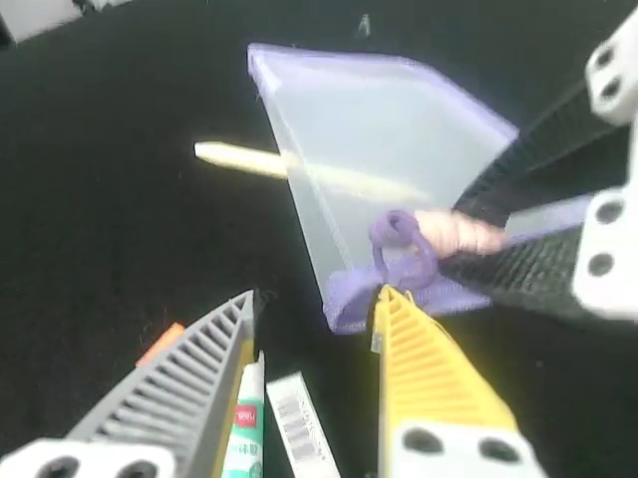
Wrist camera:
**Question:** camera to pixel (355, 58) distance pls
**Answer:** 34.7 cm

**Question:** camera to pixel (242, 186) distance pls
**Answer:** 27.9 cm

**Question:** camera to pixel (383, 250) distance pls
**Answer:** 14.2 cm

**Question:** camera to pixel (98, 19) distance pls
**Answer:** 37.6 cm

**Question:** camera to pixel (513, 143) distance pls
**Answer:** 13.2 cm

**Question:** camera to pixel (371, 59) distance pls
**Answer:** 34.4 cm

